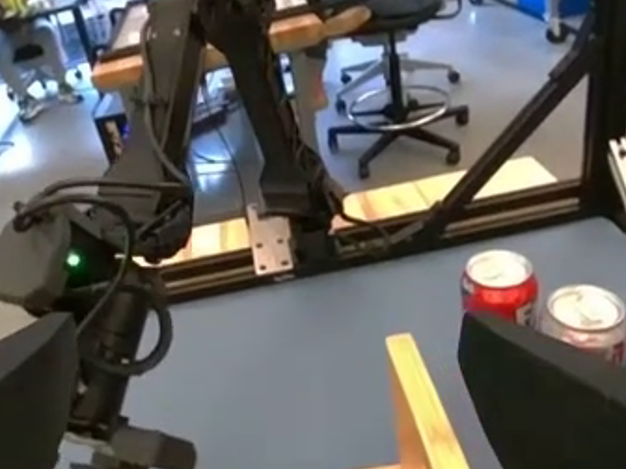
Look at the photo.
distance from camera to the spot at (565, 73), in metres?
0.757
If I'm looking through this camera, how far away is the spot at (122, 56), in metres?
1.998
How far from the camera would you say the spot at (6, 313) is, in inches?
91.5
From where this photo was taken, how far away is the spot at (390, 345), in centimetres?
44.8
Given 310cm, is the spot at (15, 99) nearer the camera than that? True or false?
false
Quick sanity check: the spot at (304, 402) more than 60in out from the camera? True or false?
false
